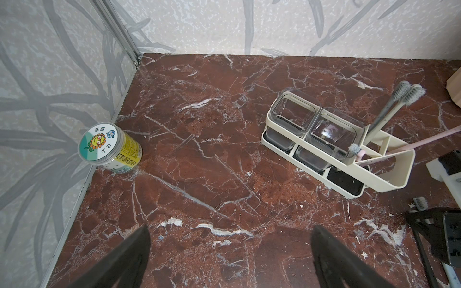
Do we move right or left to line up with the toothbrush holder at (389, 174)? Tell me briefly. Right, no doubt.
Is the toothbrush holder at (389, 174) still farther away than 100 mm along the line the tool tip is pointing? yes
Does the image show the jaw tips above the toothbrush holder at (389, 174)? No.
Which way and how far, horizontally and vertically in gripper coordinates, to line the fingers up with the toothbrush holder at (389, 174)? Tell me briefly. You'd move 274 mm right and 82 mm down.
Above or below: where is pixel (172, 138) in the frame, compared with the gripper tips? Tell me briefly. Pixel (172, 138) appears above the gripper tips in the frame.
